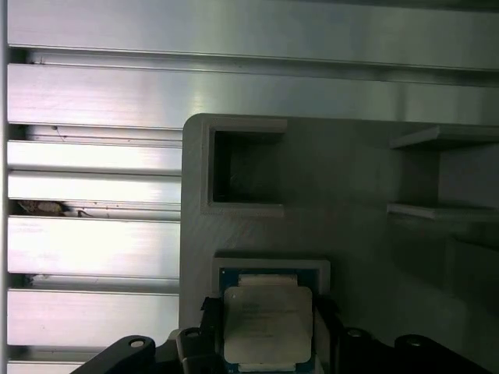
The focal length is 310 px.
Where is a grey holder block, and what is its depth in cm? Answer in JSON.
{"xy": [235, 182], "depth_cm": 15.8}
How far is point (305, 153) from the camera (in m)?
0.158
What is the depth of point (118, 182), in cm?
16.4
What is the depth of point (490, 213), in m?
0.124
